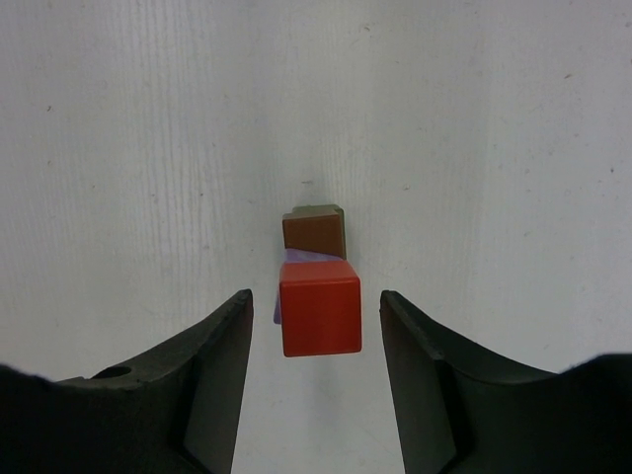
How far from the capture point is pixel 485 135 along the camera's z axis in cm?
25.5

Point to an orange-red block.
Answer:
[320, 316]

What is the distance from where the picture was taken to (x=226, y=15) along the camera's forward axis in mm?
228

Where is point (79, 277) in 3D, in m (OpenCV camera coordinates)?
(-0.158, 0.022, 0.249)

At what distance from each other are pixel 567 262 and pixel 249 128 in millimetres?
239

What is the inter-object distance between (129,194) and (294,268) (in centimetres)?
14.0

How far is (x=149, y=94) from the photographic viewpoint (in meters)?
0.232

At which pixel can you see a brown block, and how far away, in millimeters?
[315, 234], 200 millimeters

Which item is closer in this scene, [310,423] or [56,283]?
[56,283]

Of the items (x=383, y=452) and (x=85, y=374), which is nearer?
(x=85, y=374)

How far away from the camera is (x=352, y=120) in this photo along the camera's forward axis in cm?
24.6

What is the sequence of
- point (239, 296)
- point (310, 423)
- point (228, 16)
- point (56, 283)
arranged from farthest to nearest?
point (310, 423) → point (56, 283) → point (228, 16) → point (239, 296)

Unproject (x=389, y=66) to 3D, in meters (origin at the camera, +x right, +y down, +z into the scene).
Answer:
(0.041, -0.110, 0.241)

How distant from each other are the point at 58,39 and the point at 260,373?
241 millimetres

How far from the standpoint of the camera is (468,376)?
0.064m

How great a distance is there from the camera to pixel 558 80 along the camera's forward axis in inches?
9.89

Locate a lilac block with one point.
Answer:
(276,307)

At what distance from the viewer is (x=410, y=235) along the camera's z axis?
26.3 centimetres

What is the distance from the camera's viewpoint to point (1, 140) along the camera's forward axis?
229 mm

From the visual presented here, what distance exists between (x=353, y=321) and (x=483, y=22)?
0.698ft
